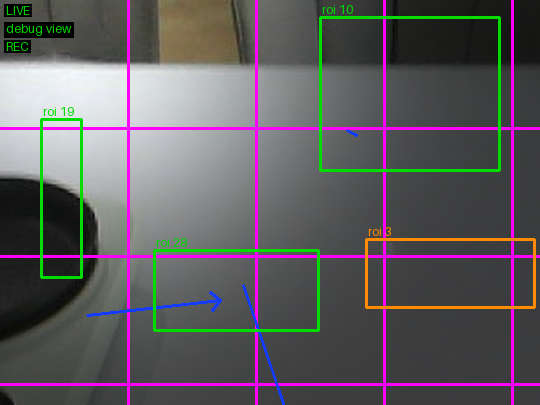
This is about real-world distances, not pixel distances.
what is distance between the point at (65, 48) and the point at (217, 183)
about 106.6 centimetres
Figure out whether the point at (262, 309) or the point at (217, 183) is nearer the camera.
the point at (262, 309)
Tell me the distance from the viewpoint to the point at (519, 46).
about 125.5 centimetres
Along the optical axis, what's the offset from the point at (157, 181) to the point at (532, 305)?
about -15.1 centimetres
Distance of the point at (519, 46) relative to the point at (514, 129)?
about 50.5 centimetres
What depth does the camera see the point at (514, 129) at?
about 79.4 centimetres
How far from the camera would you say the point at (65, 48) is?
about 169.9 centimetres
